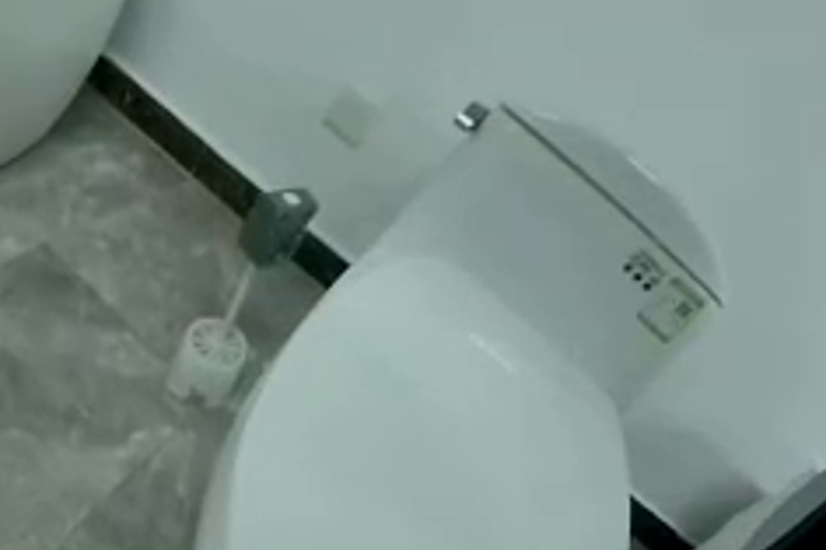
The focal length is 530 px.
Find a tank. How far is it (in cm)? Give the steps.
Location: (544, 211)
Endpoints: (431, 176), (709, 324)
Span in the image = √((709 - 431)² + (324 - 176)²) = 315 px
Real span ≈ 38.6 cm
Distance = focal length · real span / span in the image = 530 · 38.6 / 315 = 64.9 cm
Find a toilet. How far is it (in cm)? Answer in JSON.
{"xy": [435, 429], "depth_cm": 42.0}
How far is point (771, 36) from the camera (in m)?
0.706
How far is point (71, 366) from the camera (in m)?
0.684
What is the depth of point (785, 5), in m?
0.677
